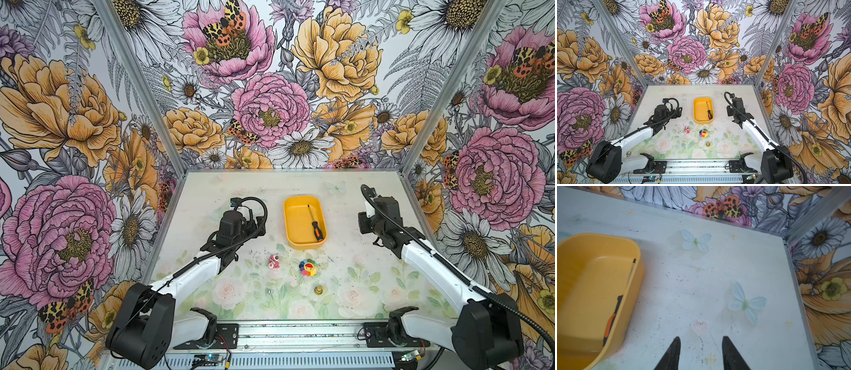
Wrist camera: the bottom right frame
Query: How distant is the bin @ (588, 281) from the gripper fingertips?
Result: 32 cm
